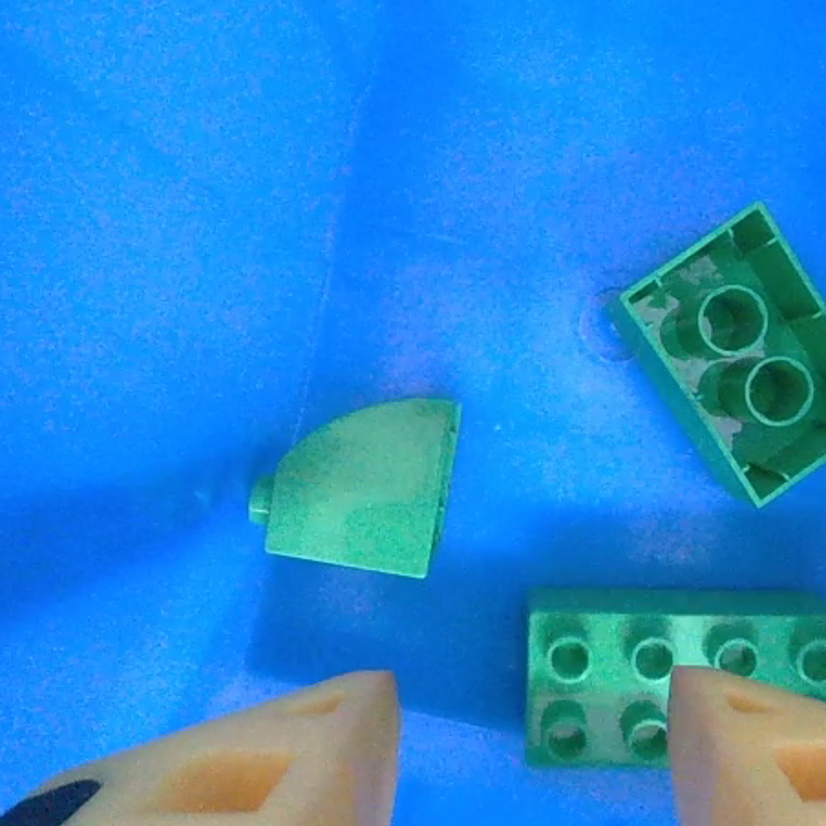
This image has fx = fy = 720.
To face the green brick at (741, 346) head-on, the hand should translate 0.040 metres to the right and 0.028 metres up.
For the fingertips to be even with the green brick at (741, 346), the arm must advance 0.064 metres.
